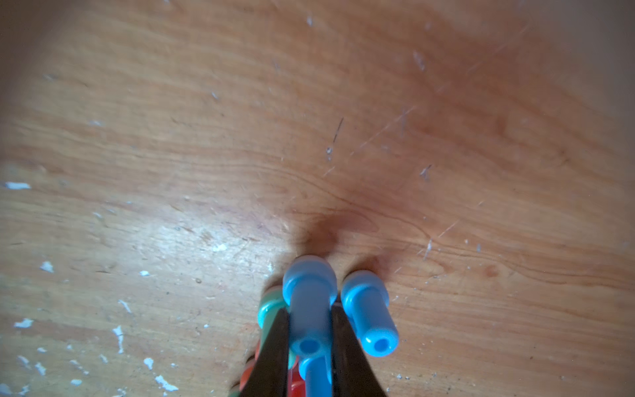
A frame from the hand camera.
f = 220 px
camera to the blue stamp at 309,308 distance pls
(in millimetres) 88
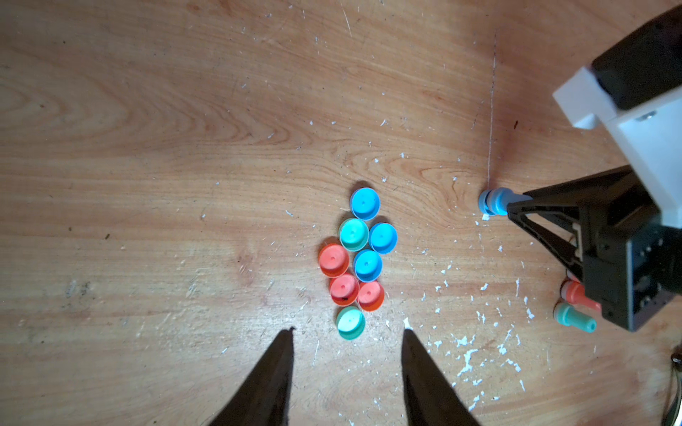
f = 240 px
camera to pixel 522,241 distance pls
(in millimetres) 280
